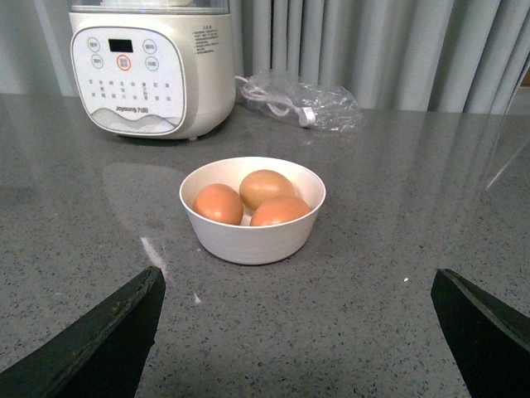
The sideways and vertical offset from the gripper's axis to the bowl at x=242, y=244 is 2.5 centimetres to the left and 7.4 centimetres down.
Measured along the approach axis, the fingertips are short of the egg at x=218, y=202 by 15.2 centimetres.
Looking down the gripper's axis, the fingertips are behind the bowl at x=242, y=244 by 11.4 centimetres.
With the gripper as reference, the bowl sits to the left.
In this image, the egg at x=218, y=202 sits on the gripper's left.
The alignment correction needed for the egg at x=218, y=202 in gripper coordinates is 4.6 centimetres to the left and 6.2 centimetres down.
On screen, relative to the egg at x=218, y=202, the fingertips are lower.
